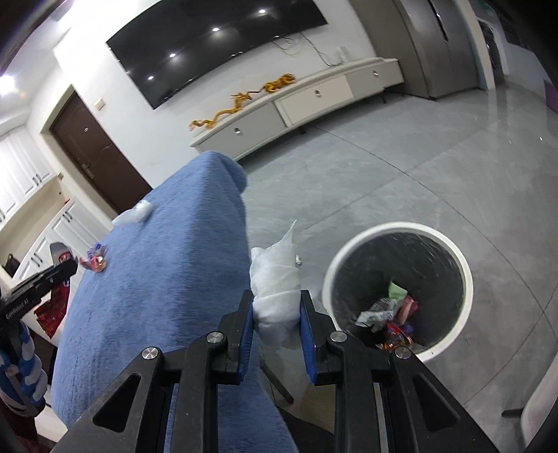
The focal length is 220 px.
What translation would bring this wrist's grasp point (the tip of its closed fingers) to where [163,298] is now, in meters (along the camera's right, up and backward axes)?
(-0.103, -0.014, -0.044)

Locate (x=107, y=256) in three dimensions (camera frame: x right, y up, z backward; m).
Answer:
(-0.409, -0.033, -0.404)

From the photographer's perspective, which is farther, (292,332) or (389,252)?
(389,252)

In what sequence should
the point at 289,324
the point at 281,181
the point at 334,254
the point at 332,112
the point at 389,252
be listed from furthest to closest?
the point at 332,112 → the point at 281,181 → the point at 334,254 → the point at 389,252 → the point at 289,324

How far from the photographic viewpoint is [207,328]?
0.565ft

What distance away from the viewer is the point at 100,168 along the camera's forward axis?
6.071ft

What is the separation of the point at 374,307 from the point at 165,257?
42.6 centimetres

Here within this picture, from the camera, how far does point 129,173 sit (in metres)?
2.025

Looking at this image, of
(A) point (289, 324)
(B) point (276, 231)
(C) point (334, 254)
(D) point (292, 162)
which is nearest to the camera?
(A) point (289, 324)

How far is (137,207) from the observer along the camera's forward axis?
13.82 inches

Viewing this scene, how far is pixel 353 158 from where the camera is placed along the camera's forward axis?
102.7 cm

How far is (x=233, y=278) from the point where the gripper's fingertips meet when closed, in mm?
136

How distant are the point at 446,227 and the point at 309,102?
1248 mm

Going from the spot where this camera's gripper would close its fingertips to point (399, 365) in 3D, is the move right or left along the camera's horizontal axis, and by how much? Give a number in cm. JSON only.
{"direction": "right", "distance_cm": 4.3}

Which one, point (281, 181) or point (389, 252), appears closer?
point (389, 252)

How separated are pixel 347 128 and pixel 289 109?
428 mm

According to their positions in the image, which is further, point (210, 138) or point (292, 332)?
point (210, 138)

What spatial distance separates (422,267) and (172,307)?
1.433ft

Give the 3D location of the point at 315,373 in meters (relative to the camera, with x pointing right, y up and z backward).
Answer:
(0.014, -0.046, -0.065)

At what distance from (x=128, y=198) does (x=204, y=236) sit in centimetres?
270.0

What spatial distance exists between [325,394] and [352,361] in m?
0.448

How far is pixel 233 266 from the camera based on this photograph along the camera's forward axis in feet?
0.891

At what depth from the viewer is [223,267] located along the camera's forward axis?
0.821 feet

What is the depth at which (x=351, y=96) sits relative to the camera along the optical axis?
4.217ft

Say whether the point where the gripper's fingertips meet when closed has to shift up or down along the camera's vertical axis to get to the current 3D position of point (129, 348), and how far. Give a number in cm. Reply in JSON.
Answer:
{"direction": "down", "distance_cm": 6.6}

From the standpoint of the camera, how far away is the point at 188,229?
0.791ft

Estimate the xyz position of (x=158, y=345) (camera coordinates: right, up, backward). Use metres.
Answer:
(-0.094, -0.082, -0.139)
